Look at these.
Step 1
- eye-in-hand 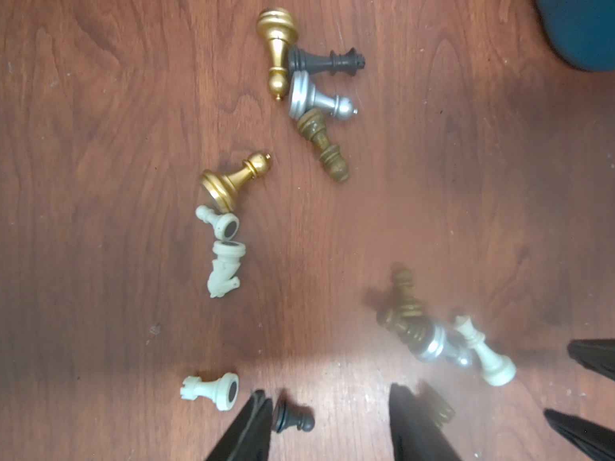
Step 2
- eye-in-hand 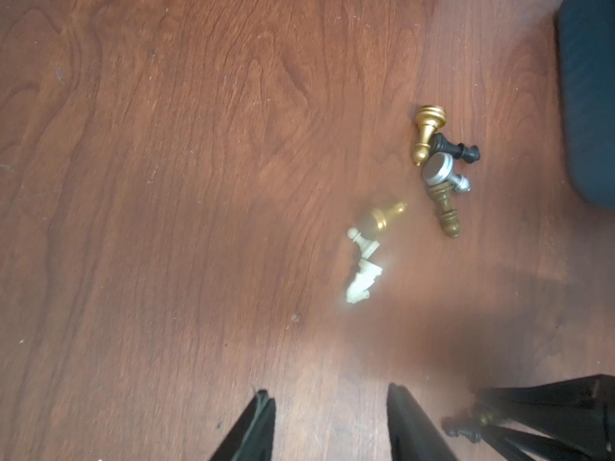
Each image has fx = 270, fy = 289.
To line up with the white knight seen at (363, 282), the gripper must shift right.
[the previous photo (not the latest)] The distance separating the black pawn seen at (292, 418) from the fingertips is 78 mm.
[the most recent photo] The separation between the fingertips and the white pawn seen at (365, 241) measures 120 mm.
